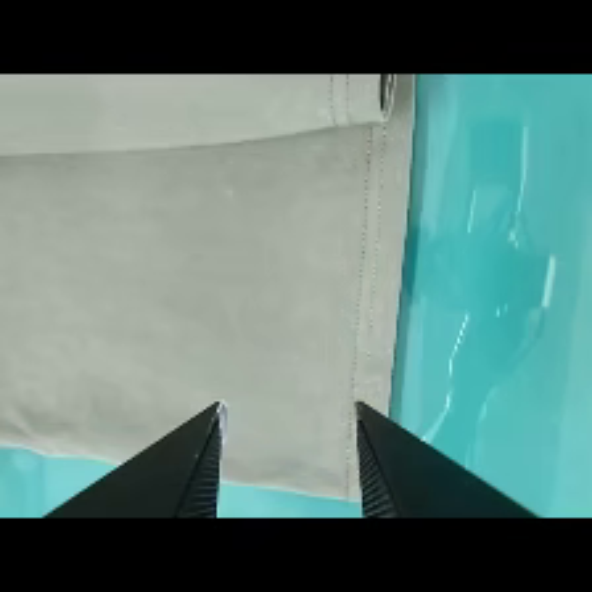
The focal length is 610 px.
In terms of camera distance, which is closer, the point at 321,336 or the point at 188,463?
the point at 188,463

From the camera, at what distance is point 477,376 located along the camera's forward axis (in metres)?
0.287

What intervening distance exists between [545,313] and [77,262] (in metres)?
0.239

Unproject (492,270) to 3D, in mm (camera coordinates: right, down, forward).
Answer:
(106, -26, 272)

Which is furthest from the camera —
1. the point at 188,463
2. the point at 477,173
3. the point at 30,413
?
the point at 30,413

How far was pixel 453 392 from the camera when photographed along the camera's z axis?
29.2cm

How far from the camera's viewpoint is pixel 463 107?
0.840 ft

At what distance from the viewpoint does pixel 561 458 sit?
28.5cm

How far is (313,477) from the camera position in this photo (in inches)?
12.87

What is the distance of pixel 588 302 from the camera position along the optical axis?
10.34 inches

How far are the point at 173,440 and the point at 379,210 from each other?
0.178 m

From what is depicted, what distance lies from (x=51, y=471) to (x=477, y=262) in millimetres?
281

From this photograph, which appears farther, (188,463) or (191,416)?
(191,416)

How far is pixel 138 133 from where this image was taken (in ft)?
0.981

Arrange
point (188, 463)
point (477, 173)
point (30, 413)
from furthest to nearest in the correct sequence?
point (30, 413) → point (477, 173) → point (188, 463)

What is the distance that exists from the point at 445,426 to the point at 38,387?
0.773 feet

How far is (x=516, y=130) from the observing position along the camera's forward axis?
25.3cm

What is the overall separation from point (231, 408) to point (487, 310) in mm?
141

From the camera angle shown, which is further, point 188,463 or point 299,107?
point 299,107

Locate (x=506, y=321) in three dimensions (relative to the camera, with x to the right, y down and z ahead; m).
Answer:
(0.114, -0.004, 0.276)

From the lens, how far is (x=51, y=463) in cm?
38.1

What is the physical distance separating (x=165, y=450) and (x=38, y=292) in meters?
0.246

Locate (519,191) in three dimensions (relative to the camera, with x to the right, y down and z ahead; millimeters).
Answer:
(112, -59, 259)
